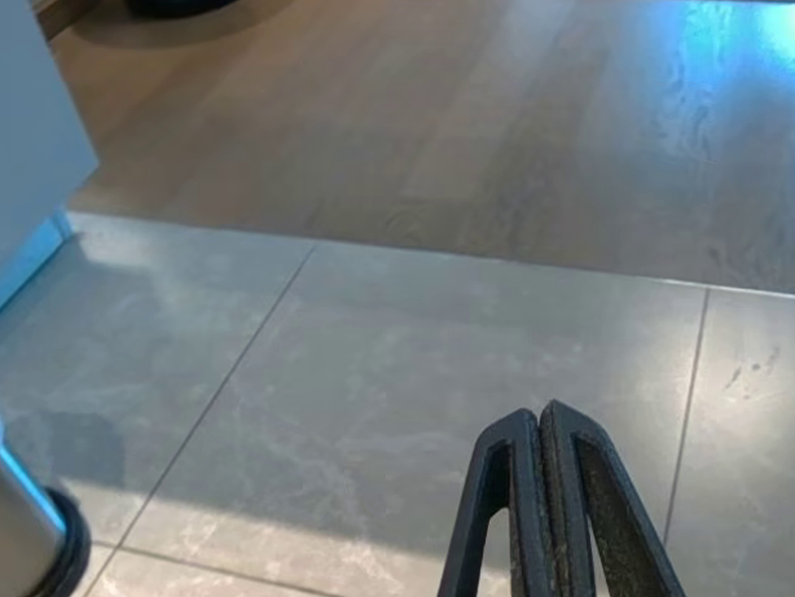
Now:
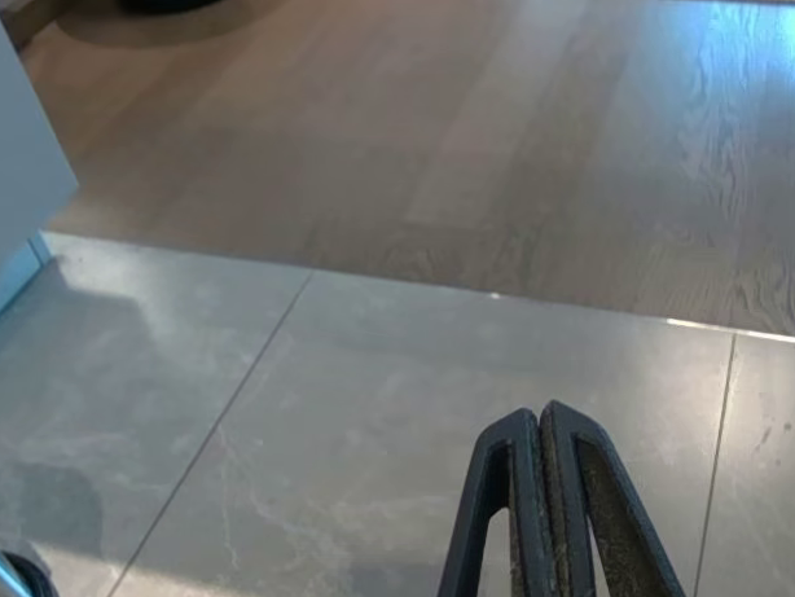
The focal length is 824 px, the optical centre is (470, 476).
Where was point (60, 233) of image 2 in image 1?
[80, 212]
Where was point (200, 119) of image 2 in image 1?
[209, 110]
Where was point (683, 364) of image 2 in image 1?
[660, 315]
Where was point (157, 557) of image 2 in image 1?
[176, 488]
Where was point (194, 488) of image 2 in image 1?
[210, 429]
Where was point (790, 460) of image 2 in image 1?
[758, 395]
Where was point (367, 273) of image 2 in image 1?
[367, 242]
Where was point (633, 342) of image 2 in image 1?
[614, 298]
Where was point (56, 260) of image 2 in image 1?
[77, 236]
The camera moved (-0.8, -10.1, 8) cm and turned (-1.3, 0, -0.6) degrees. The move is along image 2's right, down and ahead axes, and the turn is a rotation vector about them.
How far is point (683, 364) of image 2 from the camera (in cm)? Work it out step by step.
Same point in image 1: (660, 315)
Lens distortion: small
With the camera's turn undone = (660, 315) rotated by (1.3, 0, 0.6) degrees = (663, 298)
Disparity in y = 298 − 364 = -66 px
Pixels from centre = 298 − 476 = -178 px
Depth = (focal length × move down − pixels from centre × move ahead) ÷ disparity = (824 × (-10.1) − (-178) × 8) ÷ (-66) = (-8322.4 − (-1424)) ÷ (-66) = -6898.4 ÷ (-66) = 104.5 cm
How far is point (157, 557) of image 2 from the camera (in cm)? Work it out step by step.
Same point in image 1: (176, 488)
Lens distortion: small
With the camera's turn undone = (176, 488) rotated by (1.3, 0, 0.6) degrees = (176, 466)
Disparity in y = 466 − 557 = -91 px
Pixels from centre = 466 − 476 = -10 px
Depth = (focal length × move down − pixels from centre × move ahead) ÷ disparity = (824 × (-10.1) − (-10) × 8) ÷ (-91) = (-8322.4 − (-80)) ÷ (-91) = -8242.4 ÷ (-91) = 90.6 cm
